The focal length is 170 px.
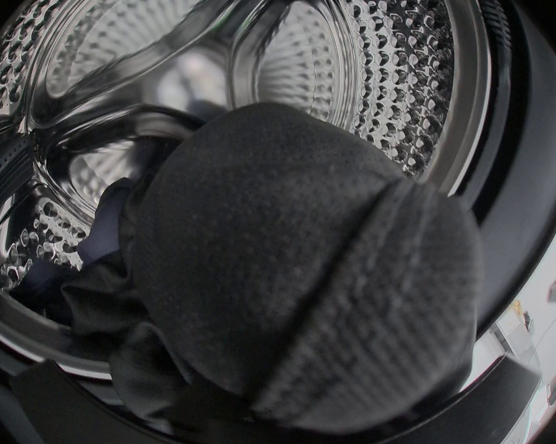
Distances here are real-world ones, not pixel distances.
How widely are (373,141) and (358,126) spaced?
0.04 meters

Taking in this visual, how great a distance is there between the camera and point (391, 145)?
0.21 m

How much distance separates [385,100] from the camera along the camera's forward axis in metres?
0.19

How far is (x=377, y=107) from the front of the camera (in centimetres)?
20.8

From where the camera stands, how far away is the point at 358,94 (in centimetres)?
22.7

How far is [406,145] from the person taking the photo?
18.6cm

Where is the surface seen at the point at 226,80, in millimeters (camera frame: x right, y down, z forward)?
(-56, -160, 147)

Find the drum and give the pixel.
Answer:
[382,68]

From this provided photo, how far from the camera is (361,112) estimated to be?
23.5 cm

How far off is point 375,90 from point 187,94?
0.27m

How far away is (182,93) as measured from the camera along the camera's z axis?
0.14m

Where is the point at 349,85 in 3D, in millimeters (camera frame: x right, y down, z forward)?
(125, -240, 229)

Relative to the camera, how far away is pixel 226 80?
14.7 centimetres
